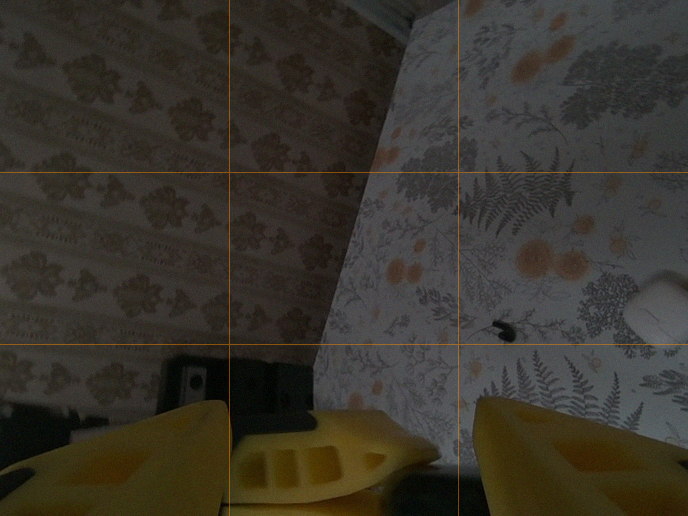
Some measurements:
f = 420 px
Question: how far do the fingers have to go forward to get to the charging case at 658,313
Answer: Roughly 19.0 centimetres.

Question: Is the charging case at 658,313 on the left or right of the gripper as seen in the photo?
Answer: Right.

